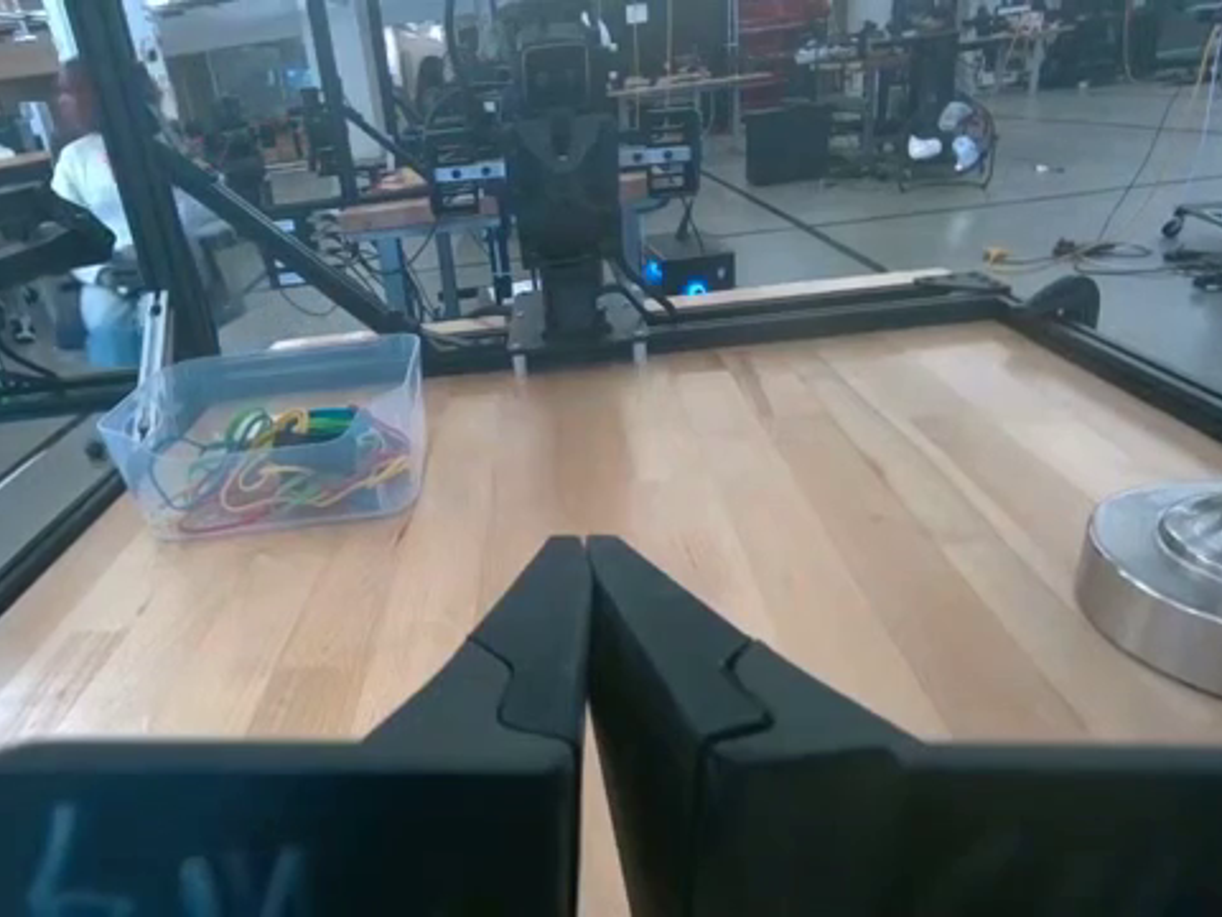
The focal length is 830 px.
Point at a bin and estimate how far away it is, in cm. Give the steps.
Pixel: (383, 406)
Edge pixels: (110, 453), (424, 419)
Apparent size = sqrt((424 - 110)^2 + (453 - 419)^2) = 316 px
Actual size ≈ 19.5 cm
Depth = focal length * actual size / apparent size = 830 * 19.5 / 316 = 51.2 cm
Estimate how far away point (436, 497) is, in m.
0.54
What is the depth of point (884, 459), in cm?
51.7
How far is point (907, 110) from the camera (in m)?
4.27
